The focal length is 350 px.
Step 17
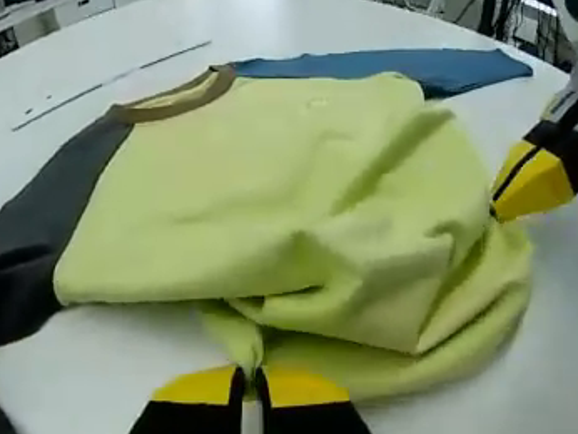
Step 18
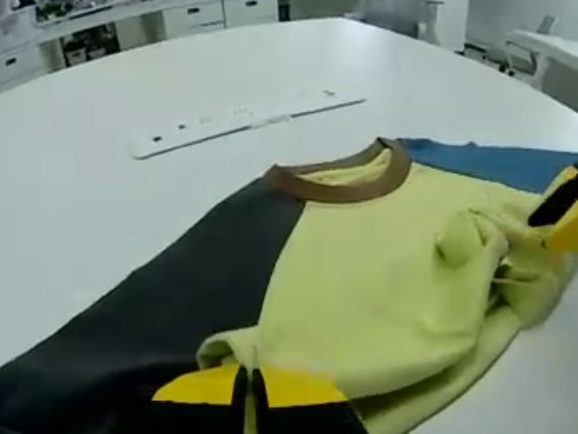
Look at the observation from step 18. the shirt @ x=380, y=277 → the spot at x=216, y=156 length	20 centimeters
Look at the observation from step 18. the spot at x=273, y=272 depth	22 centimeters
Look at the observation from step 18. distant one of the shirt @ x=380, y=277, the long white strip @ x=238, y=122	the long white strip
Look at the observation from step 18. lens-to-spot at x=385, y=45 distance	70 centimeters
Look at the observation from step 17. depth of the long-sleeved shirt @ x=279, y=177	22 centimeters
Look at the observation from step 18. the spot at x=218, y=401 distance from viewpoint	9 centimeters
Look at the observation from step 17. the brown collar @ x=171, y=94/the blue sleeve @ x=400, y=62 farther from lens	the blue sleeve
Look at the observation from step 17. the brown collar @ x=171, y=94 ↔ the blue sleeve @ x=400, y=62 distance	27 centimeters
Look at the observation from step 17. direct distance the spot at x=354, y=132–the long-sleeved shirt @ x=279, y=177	7 centimeters
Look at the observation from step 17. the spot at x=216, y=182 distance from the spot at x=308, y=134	8 centimeters
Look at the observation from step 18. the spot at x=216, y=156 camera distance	33 centimeters
